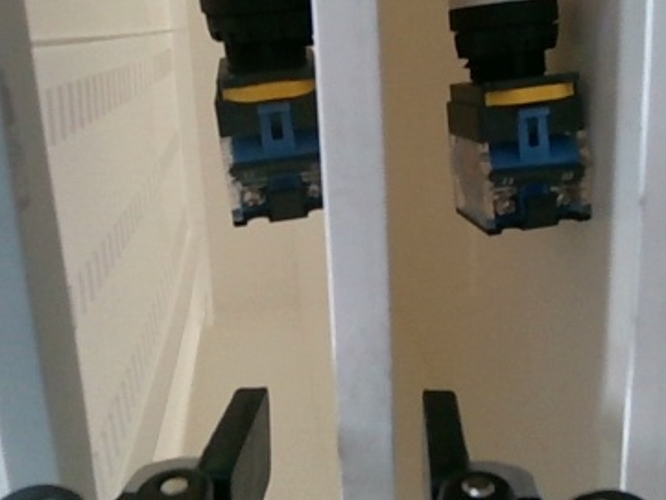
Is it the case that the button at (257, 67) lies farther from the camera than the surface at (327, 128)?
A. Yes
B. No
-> A
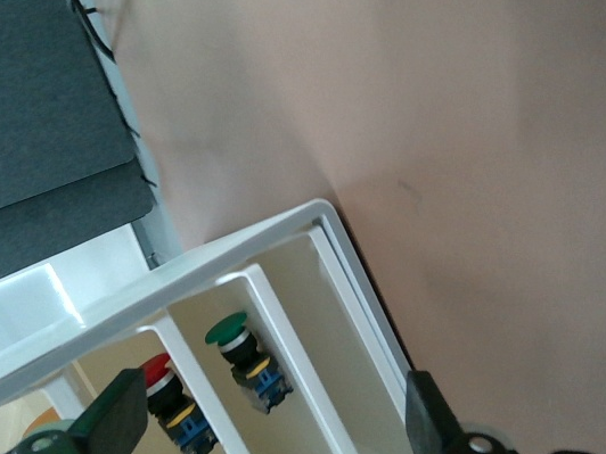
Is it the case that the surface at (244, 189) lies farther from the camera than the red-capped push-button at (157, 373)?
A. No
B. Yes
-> B
